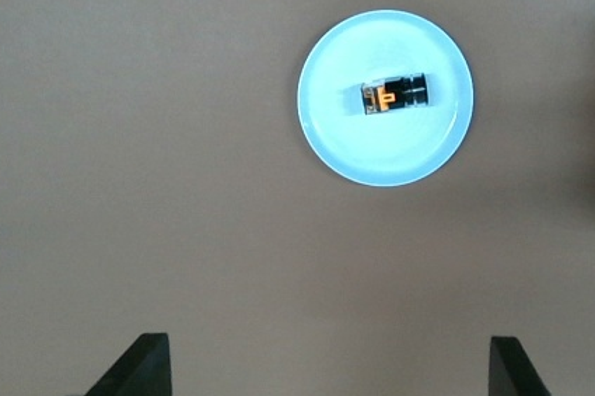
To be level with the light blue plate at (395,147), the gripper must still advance 17.3 in.
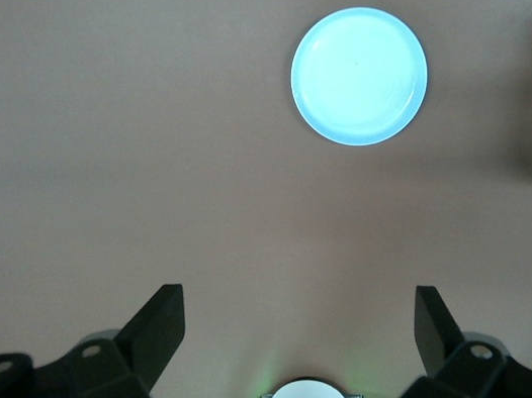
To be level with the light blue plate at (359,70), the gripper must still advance 15.6 in.
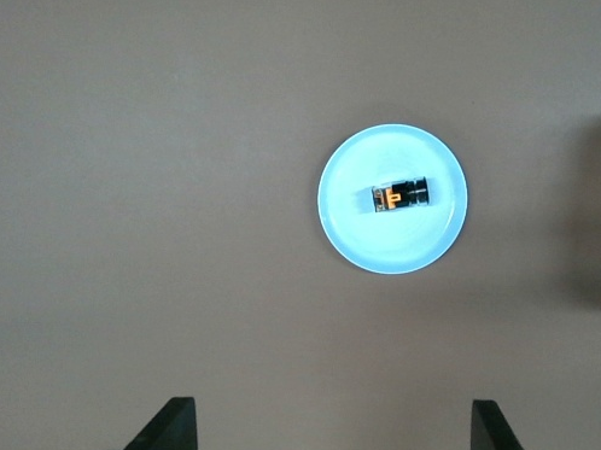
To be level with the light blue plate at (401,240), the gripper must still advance 17.5 in.
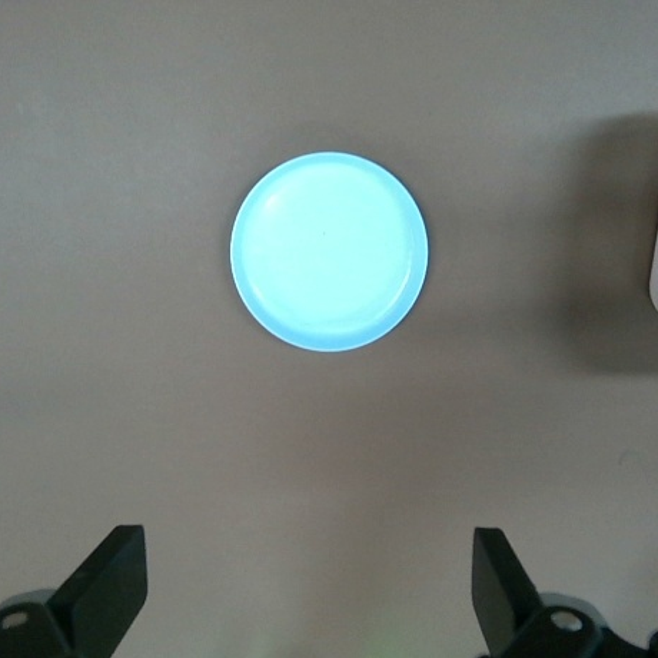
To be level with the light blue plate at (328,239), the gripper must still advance 15.0 in.
